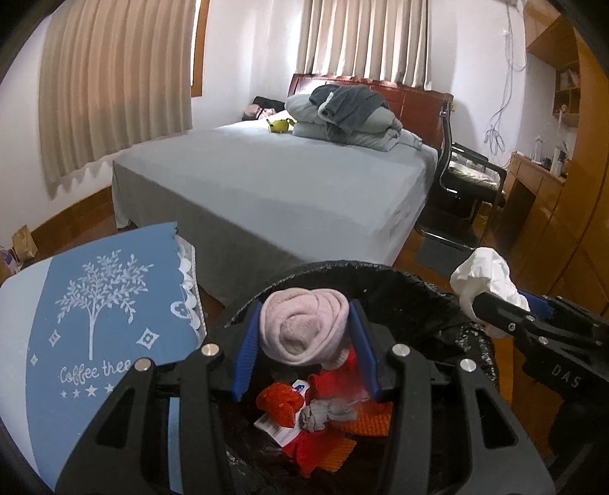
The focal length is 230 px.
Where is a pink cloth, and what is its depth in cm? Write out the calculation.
Position in the image: (303, 323)
Endpoints: (259, 327), (345, 329)
Size in pixels = √((345 − 259)² + (329 − 327)²) = 86 px
Real size ≈ 3.9 cm
Distance = focal length × real size ÷ size in pixels = 230 × 3.9 ÷ 86 = 10.4 cm
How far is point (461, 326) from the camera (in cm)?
24.4
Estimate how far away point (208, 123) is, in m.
2.18
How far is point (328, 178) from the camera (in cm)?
77.6
